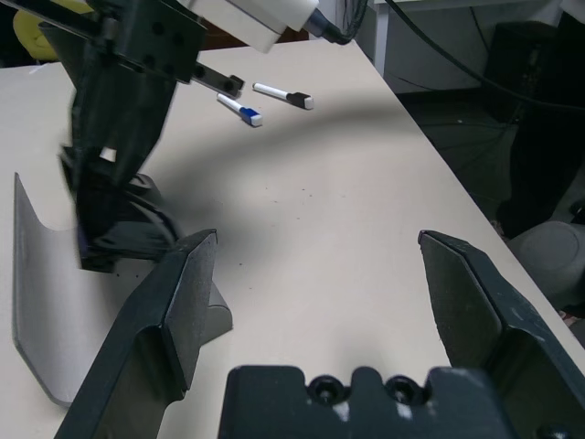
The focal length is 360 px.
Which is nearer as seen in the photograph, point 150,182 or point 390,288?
point 390,288

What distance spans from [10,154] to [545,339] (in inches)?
18.96

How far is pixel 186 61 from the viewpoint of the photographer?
17.3cm

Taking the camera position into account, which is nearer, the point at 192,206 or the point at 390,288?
the point at 390,288

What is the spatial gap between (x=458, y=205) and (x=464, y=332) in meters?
0.18

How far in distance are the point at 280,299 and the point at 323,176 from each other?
5.08 inches

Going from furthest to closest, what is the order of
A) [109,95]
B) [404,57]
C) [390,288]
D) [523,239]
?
[404,57] → [523,239] → [390,288] → [109,95]

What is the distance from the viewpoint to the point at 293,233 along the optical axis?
9.71 inches

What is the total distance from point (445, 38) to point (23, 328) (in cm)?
212.5

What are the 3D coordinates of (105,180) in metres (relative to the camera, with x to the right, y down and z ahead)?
(-0.095, -0.021, 0.182)

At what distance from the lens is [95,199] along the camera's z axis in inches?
6.90

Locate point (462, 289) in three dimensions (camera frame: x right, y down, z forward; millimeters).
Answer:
(45, 18, 94)

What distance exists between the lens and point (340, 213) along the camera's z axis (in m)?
0.26

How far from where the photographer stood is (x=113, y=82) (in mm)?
168

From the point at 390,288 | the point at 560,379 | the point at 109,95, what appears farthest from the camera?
the point at 390,288

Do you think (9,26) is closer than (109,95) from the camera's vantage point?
No

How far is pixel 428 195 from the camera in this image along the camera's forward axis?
0.876ft

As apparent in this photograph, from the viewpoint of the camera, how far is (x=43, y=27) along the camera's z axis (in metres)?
0.30

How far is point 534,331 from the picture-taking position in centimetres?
7.3

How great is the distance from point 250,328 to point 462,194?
0.596 feet

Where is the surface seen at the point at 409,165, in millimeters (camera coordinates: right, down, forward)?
(99, -48, 302)

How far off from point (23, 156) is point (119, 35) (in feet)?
0.99

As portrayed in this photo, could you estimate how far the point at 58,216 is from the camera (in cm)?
28.6
